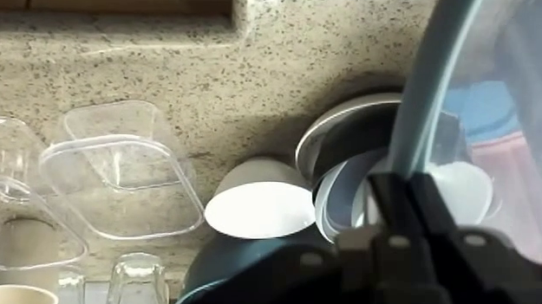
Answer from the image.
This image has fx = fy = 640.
Query: Can you see whether the surface at column 346, row 278 or the surface at column 82, row 154 is farther from the camera? Tell me briefly.
Result: The surface at column 82, row 154.
Query: How much distance separates the camera from the surface at column 442, row 299 (cm)? Tell me briefly.
Result: Approximately 10.1 centimeters.
Query: How far into the scene is the surface at column 319, row 0, counting from the camera (cm)? Tell me briefly.
Result: Roughly 52.0 centimeters from the viewpoint.
Query: Tell me the distance from the viewpoint to the surface at column 277, row 207. Report lengths in cm. Tell me briefly.
Result: Approximately 69.5 centimeters.
Query: From the camera, how far is the surface at column 261, row 94 (cm)? Tell me briefly.
Result: 61.8 centimeters.
Query: Any idea how far the surface at column 391, row 297 is from the surface at column 442, row 299 (cm)? Tell me briefly.
Result: About 0.8 centimeters apart.
Query: From the camera, how far is the surface at column 391, row 297 (cm)? Tell me briefly.
Result: Roughly 10.1 centimeters.
